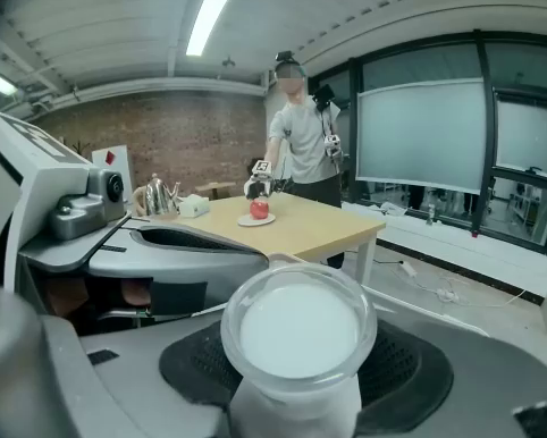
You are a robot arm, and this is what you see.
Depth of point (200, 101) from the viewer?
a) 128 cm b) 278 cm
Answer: b
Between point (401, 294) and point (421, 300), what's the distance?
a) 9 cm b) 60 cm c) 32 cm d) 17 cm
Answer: d
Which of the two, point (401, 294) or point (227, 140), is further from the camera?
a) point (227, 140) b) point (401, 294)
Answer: a
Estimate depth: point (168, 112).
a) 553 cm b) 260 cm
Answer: b
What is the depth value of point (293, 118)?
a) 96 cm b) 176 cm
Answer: a
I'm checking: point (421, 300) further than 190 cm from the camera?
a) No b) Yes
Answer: a
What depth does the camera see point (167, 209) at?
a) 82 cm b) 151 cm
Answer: a
